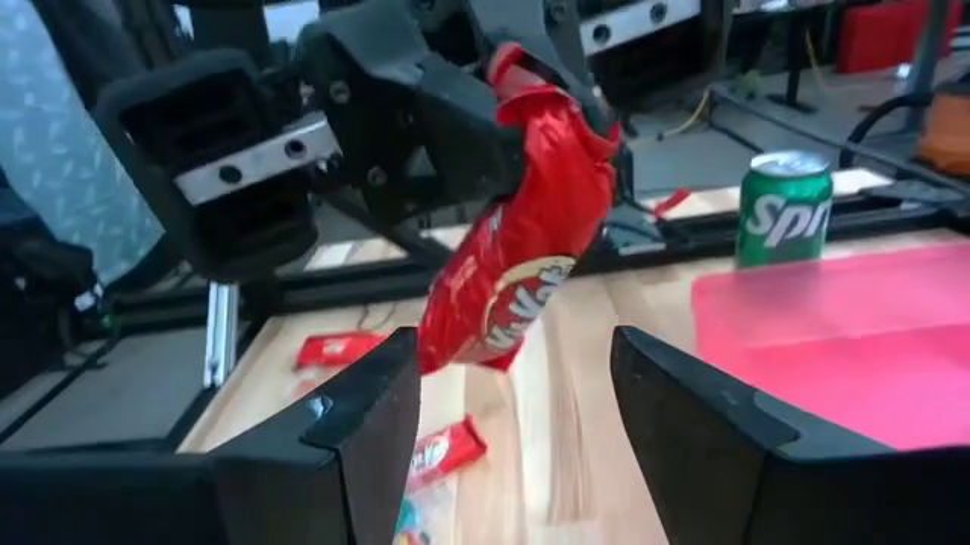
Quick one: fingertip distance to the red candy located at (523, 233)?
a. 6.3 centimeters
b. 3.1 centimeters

b

